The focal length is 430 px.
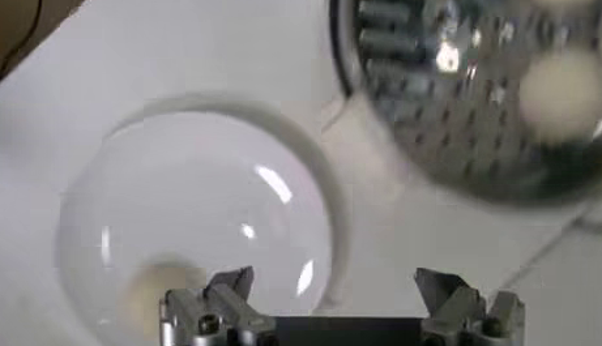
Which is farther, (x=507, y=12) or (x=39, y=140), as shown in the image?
(x=39, y=140)

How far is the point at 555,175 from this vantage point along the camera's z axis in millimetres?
346

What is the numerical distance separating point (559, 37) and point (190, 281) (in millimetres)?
458

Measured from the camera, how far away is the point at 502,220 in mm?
546

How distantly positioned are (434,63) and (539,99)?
9.3 cm

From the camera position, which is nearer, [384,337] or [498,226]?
[384,337]

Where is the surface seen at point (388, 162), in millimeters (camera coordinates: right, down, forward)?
(107, -13, 520)

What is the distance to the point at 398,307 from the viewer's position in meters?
0.553

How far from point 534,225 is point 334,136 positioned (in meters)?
0.293

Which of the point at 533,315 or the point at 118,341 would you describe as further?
the point at 533,315

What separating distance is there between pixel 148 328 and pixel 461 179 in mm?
392

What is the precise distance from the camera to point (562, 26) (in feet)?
1.174

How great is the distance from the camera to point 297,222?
20.02 inches

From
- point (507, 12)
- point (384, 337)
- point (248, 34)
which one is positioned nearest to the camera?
point (384, 337)

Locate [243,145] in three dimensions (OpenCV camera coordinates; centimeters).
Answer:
(-6.4, -3.1, 48.6)

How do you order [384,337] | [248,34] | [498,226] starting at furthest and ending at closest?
[498,226]
[248,34]
[384,337]

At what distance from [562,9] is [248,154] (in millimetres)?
334

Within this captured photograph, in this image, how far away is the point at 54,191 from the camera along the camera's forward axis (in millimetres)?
495

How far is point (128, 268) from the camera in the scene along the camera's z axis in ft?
1.675

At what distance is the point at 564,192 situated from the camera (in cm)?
33.1

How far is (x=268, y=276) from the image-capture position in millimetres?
524

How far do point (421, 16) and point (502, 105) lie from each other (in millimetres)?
105

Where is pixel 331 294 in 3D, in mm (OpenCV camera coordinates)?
(39, 154, 541)
